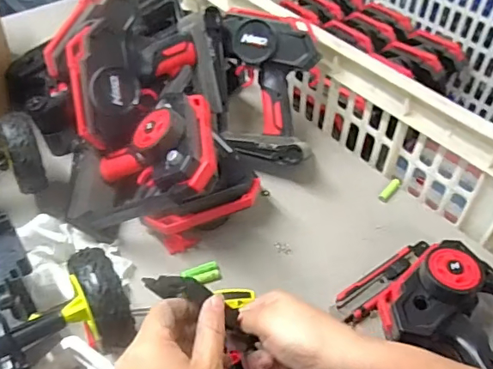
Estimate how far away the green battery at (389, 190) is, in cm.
65.8
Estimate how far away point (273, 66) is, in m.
0.612
